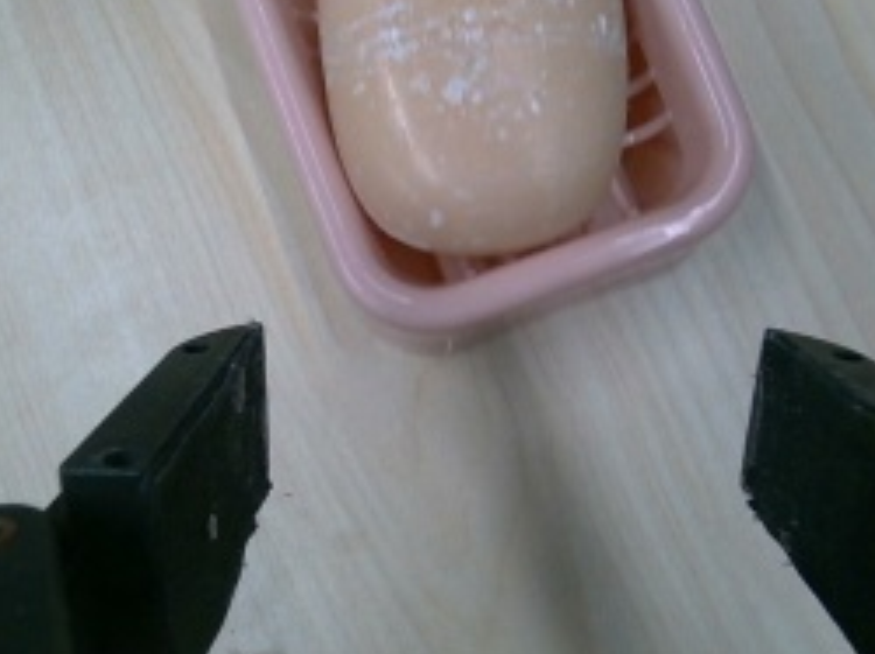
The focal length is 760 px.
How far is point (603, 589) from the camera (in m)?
0.17
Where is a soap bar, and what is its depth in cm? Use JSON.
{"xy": [474, 1], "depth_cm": 13.7}
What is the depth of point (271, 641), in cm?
16.8
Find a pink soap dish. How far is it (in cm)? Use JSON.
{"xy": [432, 295], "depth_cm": 14.3}
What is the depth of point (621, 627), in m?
0.17
